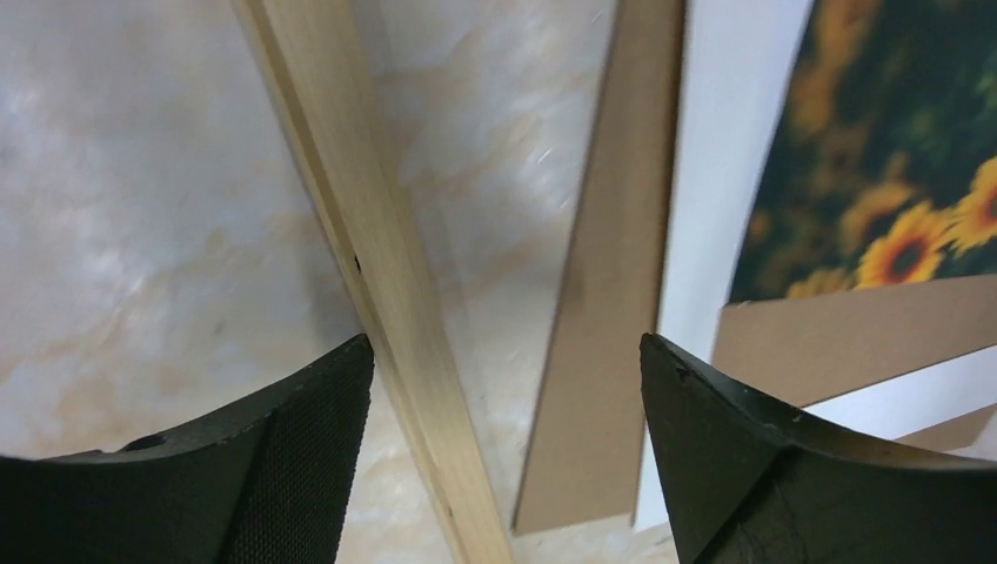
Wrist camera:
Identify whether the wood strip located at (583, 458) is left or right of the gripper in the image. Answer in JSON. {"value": "right"}
